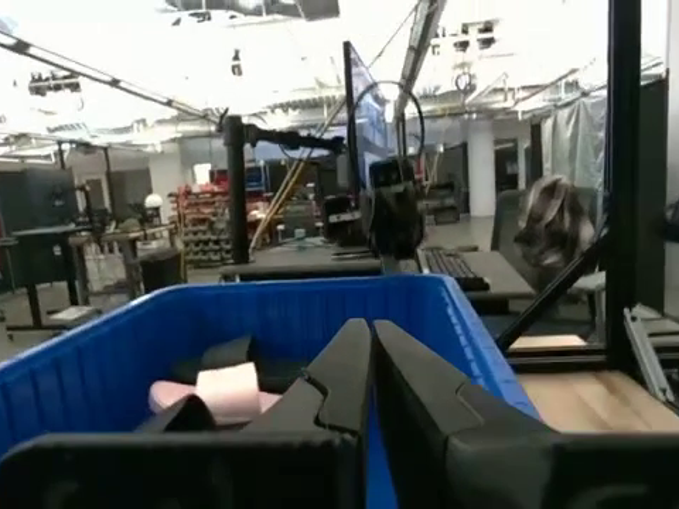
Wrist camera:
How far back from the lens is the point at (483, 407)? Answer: About 0.06 metres
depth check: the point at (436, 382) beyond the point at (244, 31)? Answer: No
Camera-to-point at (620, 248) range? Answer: About 0.73 metres
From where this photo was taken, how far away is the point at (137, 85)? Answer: About 4.51 metres
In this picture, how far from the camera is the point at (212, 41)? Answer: About 4.51 metres
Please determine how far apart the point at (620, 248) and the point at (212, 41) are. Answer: About 4.65 metres
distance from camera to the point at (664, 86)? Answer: About 3.13 metres
